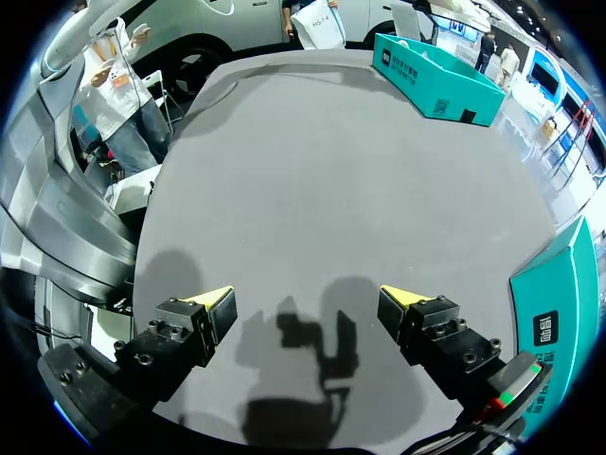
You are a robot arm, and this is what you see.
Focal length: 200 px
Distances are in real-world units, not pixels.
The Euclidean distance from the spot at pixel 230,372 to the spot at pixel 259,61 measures 952 millimetres.
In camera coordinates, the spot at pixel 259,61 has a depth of 625 millimetres.
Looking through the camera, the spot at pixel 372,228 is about 255 millimetres away.
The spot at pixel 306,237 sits 256 millimetres from the camera.
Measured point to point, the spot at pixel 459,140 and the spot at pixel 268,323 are 526 millimetres apart.
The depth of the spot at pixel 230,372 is 176 millimetres.
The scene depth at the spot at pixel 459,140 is 342 millimetres.
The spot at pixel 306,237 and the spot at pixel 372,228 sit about 89 millimetres from each other.
